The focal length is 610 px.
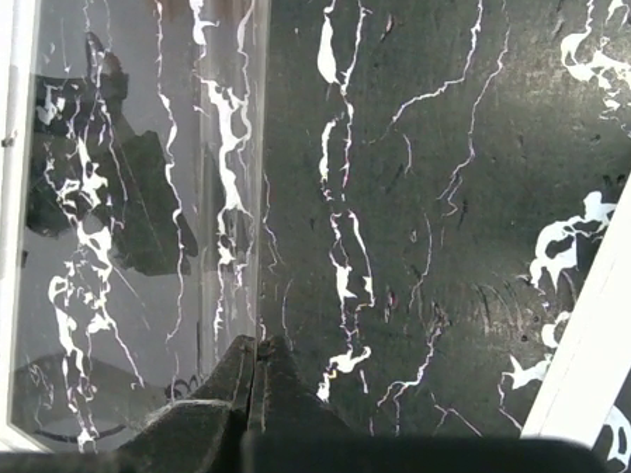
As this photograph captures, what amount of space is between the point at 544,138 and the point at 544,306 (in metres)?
0.065

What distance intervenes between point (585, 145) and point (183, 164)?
18.7cm

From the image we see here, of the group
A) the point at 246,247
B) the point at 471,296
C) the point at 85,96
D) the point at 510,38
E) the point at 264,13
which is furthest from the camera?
the point at 85,96

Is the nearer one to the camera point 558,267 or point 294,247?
point 558,267

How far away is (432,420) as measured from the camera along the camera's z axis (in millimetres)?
271

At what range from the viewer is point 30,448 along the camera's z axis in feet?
1.271

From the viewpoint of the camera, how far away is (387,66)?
0.845 feet

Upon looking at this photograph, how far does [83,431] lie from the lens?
15.11 inches

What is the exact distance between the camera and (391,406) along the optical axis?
0.280 meters

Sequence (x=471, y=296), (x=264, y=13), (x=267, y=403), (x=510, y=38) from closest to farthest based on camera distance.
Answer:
(x=267, y=403)
(x=510, y=38)
(x=471, y=296)
(x=264, y=13)

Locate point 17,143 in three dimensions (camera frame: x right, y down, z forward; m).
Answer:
(-0.170, -0.053, 0.342)

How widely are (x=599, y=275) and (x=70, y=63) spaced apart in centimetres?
28.6

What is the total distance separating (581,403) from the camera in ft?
0.714

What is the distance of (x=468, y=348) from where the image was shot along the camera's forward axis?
0.849 feet

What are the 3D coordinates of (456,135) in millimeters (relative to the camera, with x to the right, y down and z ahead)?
(56, -40, 249)

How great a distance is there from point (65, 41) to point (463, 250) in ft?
0.801

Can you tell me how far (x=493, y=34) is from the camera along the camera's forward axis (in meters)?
0.237

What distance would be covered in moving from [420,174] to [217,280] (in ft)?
0.397

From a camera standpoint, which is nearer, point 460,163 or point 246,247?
point 460,163

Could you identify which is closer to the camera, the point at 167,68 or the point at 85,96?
the point at 167,68

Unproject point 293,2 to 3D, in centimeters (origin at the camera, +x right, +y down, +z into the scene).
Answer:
(-1.0, -10.2, 27.2)

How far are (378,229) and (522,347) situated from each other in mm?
77

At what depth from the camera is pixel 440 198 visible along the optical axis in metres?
0.255
